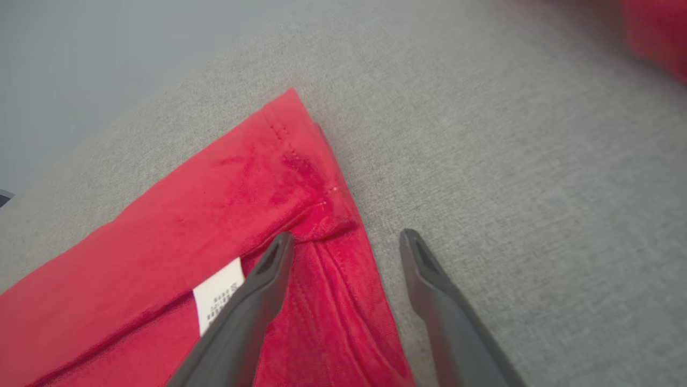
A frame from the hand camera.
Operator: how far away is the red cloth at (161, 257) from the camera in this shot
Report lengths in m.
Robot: Depth: 0.141 meters.
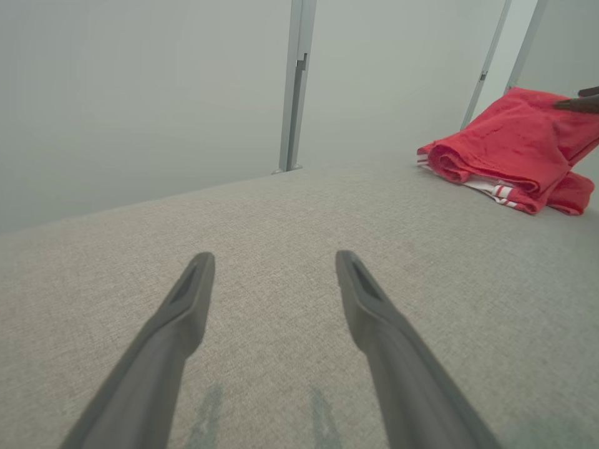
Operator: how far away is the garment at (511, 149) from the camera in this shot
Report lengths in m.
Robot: Depth: 0.430 meters.
